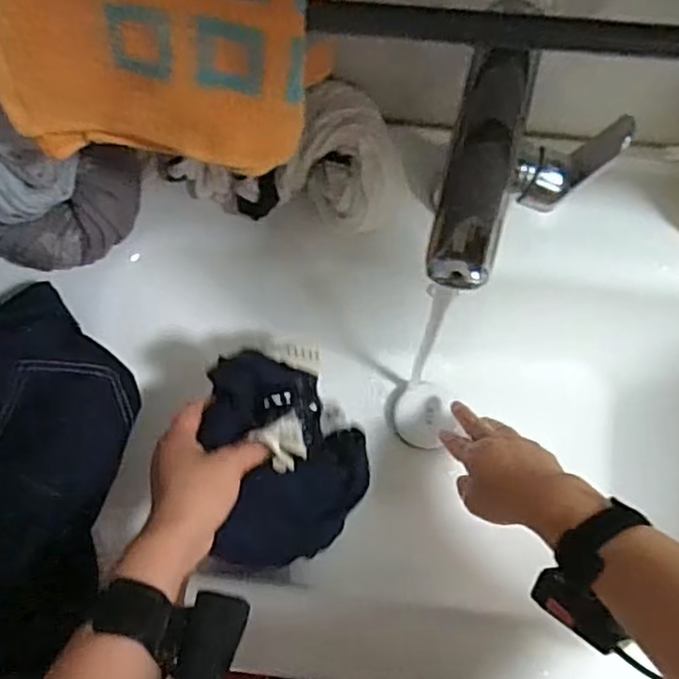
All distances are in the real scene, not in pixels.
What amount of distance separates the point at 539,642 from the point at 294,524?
240 mm

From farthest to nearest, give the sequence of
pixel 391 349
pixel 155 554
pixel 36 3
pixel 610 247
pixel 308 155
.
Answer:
pixel 391 349, pixel 610 247, pixel 308 155, pixel 155 554, pixel 36 3

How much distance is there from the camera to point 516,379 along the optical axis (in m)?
0.686

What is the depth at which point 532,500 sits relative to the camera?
0.467m

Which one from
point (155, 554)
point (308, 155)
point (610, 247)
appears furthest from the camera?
point (610, 247)

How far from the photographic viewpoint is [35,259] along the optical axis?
1.801ft

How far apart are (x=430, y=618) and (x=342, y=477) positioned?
16.6cm

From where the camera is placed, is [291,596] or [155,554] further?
[291,596]

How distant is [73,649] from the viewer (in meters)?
0.351

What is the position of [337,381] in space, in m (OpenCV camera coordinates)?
(-0.002, 0.045, 0.660)

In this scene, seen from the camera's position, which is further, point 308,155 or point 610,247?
point 610,247

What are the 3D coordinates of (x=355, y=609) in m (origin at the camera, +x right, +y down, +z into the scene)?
(0.015, 0.247, 0.576)

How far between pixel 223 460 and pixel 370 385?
24.6 cm

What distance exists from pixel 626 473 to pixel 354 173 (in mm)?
369

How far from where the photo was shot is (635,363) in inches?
24.42

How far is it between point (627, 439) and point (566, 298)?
0.146 meters

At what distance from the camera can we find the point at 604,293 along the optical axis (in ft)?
2.084

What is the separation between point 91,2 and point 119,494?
34.5 centimetres

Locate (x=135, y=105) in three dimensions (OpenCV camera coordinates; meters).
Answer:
(-0.108, -0.120, 0.376)

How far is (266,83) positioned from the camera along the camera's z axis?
0.365 metres

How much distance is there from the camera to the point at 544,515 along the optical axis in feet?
1.493

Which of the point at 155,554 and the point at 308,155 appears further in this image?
the point at 308,155

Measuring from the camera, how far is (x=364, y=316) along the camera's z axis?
0.677 metres
